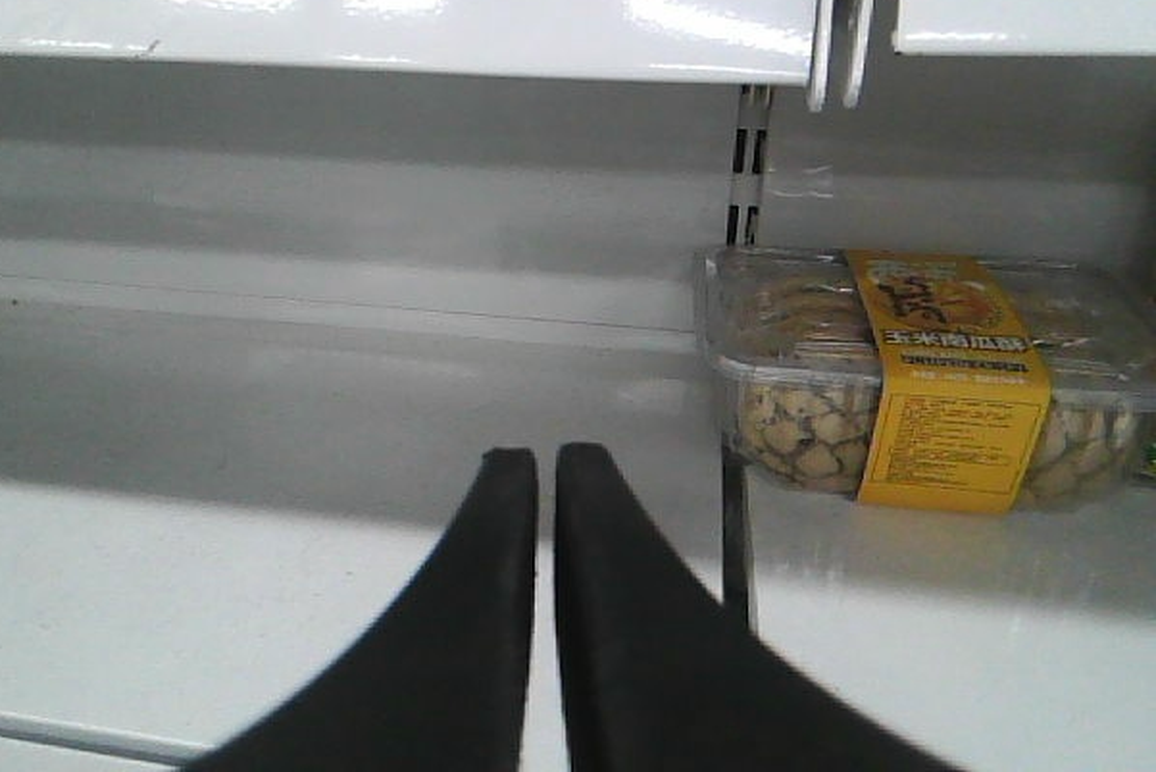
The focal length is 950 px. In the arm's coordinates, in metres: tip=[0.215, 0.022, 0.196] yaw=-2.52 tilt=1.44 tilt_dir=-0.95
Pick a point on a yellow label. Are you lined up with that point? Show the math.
Yellow label: at (966, 378)
Going straight down, the gripper lands: below the image
Gap right in the image ≈ 0.197 m
Gap up in the image ≈ 0.268 m
Image right, in the arm's axes = (cos(yaw), sin(yaw)) = (cos(-2.52), sin(-2.52)) = (-0.813, -0.582)
Image up, in the arm's axes = (-sin(yaw), cos(yaw)) = (0.582, -0.813)
Move = gap right · image right + gap up · image up = 0.197 · (-0.813, -0.582) + 0.268 · (0.582, -0.813) = (-0.004, -0.333) m
Target = tip + move = (0.215, 0.022) + (-0.004, -0.333) = (0.211, -0.311) m
Distance to move = √((-0.004)² + (-0.333)²) = 0.333 m
Lined up (within 0.02 m)? 0.333 ≥ 0.02, so no
